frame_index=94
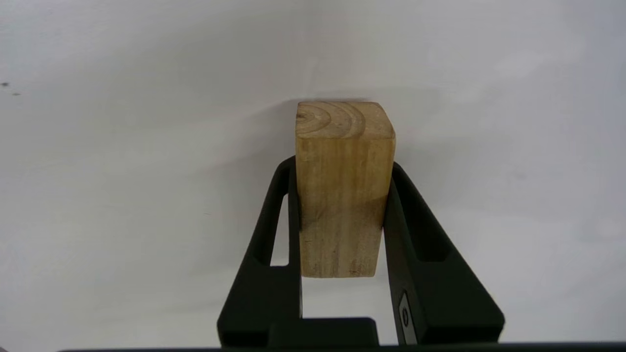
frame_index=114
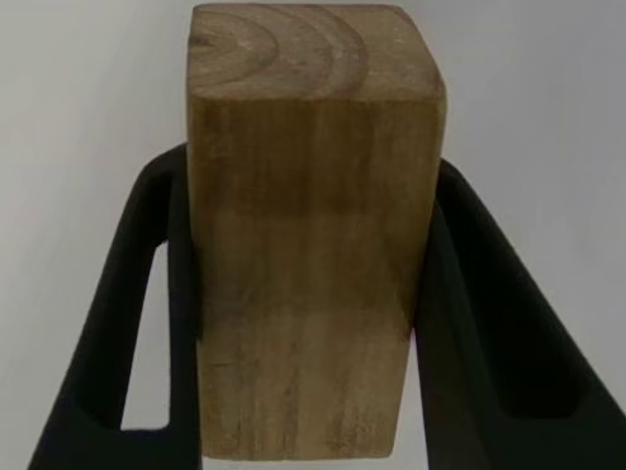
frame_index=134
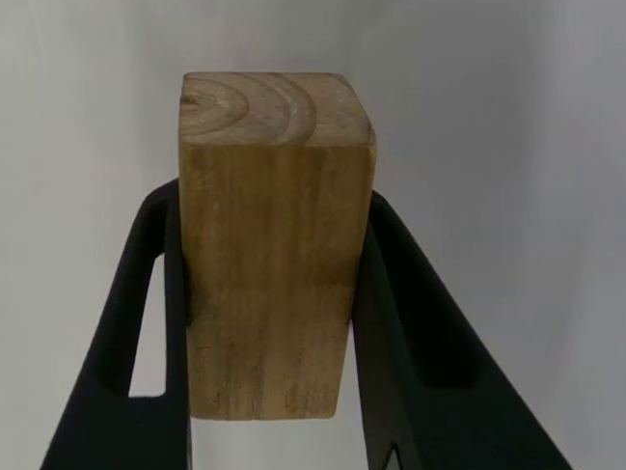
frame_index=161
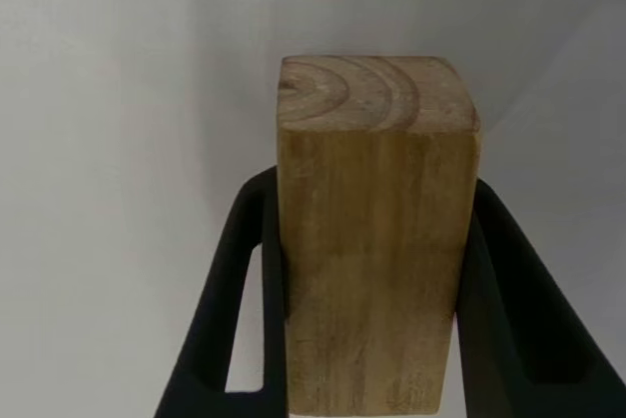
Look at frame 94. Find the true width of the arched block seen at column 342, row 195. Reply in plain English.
Something like 3.0 cm.

